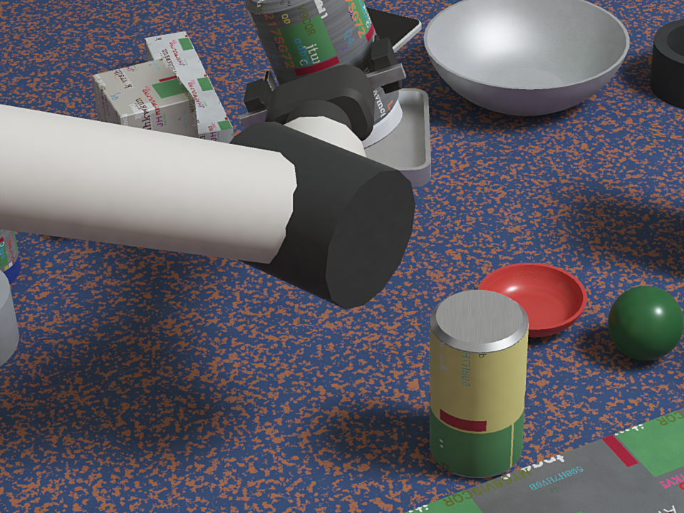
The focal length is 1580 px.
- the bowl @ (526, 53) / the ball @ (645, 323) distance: 0.48 metres.
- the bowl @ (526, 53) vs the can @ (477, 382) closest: The can.
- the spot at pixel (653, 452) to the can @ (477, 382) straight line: 0.14 metres.
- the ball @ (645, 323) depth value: 1.17 metres.
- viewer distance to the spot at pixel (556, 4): 1.57 metres.
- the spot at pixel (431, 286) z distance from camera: 1.29 metres.
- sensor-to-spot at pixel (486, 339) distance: 1.04 metres.
